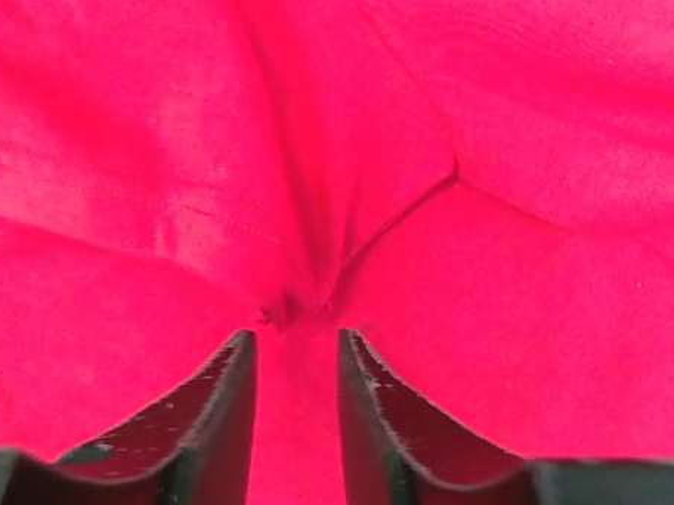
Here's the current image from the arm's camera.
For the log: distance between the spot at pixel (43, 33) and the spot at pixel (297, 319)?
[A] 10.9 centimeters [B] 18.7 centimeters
A
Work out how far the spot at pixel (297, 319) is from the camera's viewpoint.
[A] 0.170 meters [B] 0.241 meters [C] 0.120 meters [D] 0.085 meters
A
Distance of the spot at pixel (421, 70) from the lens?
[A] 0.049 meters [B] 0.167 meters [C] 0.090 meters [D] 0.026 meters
B
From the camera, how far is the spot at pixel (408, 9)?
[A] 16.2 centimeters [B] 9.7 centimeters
A
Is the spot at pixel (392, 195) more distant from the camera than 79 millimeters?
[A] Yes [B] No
A
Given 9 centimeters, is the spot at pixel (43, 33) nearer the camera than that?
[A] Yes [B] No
B
